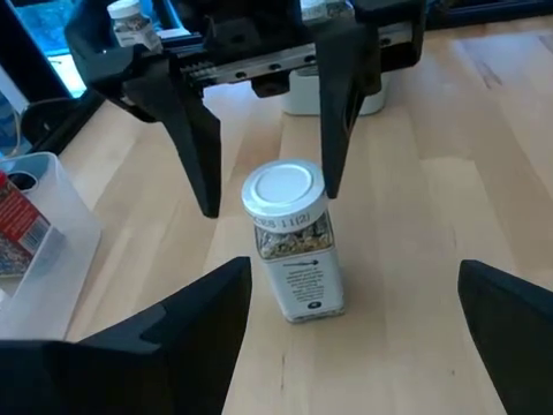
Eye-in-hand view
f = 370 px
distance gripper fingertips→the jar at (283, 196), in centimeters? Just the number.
8.7
